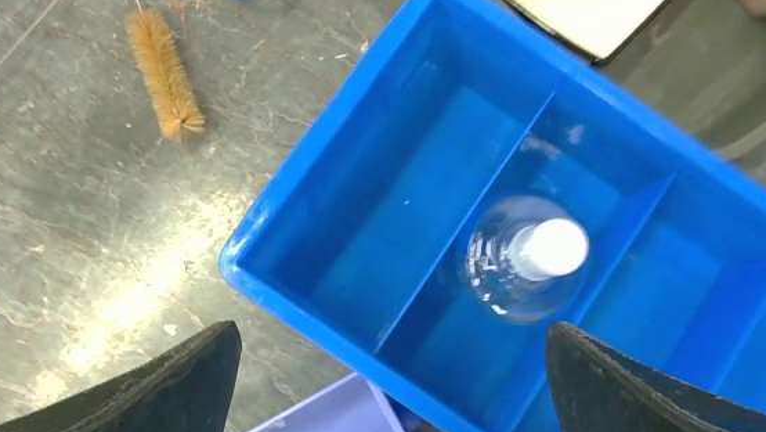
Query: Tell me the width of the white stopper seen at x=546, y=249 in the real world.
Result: 2.7cm
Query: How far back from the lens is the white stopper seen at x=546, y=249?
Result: 25.1cm
